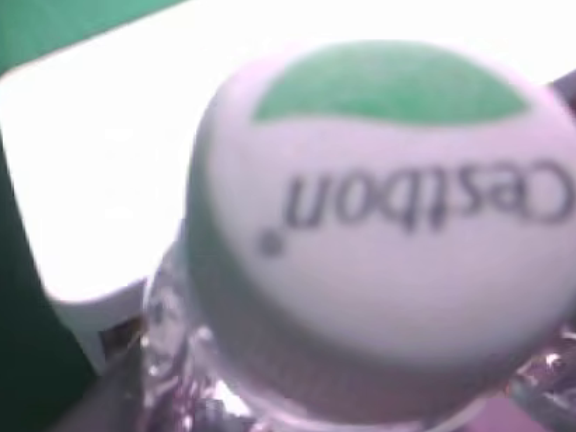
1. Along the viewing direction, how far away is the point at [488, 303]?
54 millimetres
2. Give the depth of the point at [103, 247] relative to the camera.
257 millimetres
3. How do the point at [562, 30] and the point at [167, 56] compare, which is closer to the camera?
The point at [562, 30]
